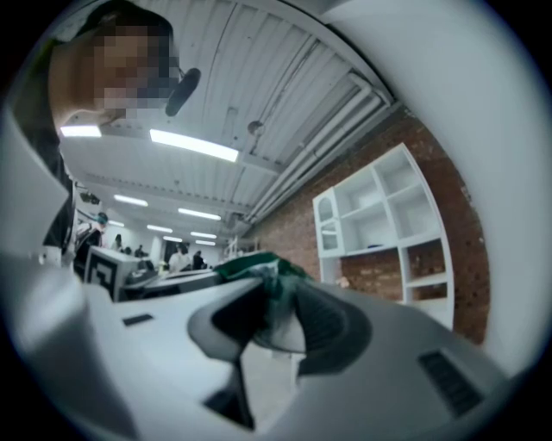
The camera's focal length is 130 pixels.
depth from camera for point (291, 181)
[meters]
approx. 2.0 meters
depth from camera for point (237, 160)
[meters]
approx. 1.8 meters
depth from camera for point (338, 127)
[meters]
approx. 1.2 meters
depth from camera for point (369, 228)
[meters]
approx. 1.0 meters
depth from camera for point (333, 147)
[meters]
approx. 1.4 meters
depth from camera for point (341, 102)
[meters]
approx. 1.1 meters
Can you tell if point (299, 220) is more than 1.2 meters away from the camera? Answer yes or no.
yes
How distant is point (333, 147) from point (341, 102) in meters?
approx. 0.6 meters
